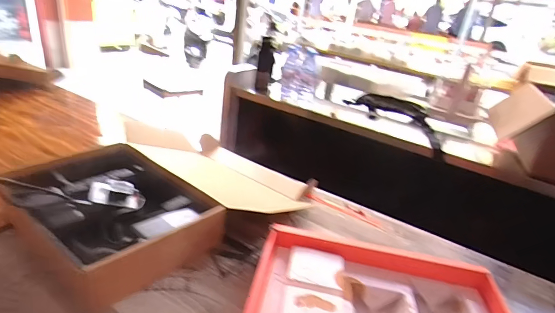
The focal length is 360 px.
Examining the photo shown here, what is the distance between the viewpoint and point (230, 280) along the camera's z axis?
0.600 metres

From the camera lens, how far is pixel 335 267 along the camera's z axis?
0.580m

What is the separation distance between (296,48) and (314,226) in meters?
0.823

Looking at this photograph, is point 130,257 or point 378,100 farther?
point 378,100

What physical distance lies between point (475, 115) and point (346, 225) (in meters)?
0.804

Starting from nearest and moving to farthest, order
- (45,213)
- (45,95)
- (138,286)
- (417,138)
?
(138,286), (45,213), (417,138), (45,95)

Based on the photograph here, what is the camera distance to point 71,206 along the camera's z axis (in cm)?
63.3

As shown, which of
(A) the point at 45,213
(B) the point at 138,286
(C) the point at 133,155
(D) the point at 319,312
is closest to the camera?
(D) the point at 319,312

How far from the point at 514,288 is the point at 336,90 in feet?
5.691

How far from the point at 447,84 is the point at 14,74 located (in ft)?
5.479

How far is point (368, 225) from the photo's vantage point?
2.672 ft

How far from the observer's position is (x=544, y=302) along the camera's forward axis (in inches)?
25.73

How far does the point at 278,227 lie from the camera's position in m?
0.646

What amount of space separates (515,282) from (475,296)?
16.0 centimetres

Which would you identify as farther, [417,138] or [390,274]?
[417,138]

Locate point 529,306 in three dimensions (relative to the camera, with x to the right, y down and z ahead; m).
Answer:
(0.450, 0.268, 0.640)

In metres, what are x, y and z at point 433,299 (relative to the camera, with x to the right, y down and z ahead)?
(0.264, 0.242, 0.602)

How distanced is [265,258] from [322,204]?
34.4 cm

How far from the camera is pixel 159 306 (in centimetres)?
53.2

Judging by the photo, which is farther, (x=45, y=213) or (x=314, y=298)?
(x=45, y=213)

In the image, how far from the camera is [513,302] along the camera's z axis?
0.641 m

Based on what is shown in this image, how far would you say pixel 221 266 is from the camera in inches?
24.81

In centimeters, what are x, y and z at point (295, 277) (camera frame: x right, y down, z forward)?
(2.8, 18.9, 54.8)
